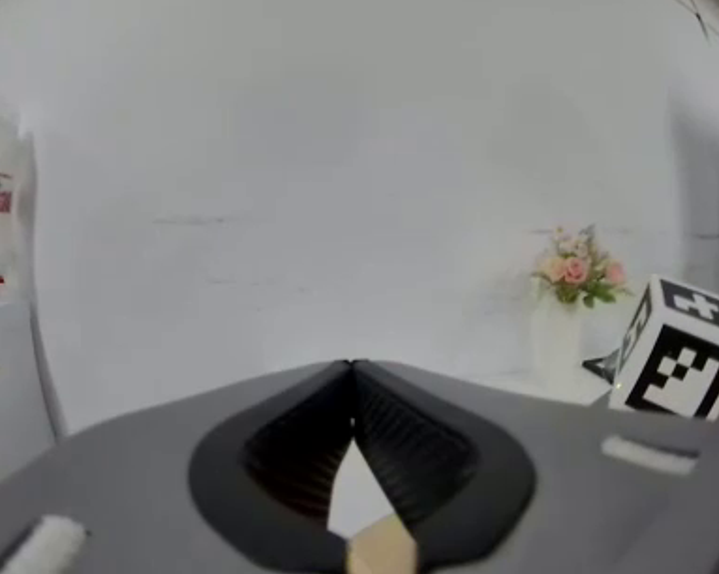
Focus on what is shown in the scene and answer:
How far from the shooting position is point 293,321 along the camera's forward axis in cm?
53.4

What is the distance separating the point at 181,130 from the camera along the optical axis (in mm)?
457

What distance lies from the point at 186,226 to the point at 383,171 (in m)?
0.40

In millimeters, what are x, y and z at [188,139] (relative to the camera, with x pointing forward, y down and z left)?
(462, -287, 350)

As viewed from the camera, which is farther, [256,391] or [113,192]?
[113,192]

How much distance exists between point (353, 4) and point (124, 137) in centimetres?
60.2

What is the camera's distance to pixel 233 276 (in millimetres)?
515

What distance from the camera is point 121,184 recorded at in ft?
1.54

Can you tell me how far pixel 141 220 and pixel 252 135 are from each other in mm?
299

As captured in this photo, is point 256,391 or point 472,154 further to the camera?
point 472,154

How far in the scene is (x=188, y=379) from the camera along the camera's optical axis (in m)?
0.54

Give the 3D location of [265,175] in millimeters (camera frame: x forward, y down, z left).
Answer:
(484, -207, 178)

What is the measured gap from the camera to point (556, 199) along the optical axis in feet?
1.71

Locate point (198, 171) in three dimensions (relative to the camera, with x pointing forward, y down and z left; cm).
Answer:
(47.5, -21.8, 32.2)

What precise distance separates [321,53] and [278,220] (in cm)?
36.1

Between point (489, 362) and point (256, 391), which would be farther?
point (489, 362)

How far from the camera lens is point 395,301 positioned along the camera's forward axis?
537 mm

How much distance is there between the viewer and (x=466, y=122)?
1.587 feet

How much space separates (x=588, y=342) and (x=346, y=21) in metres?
0.92

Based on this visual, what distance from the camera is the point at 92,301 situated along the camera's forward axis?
1.661 ft

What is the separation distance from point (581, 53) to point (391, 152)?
61.7cm
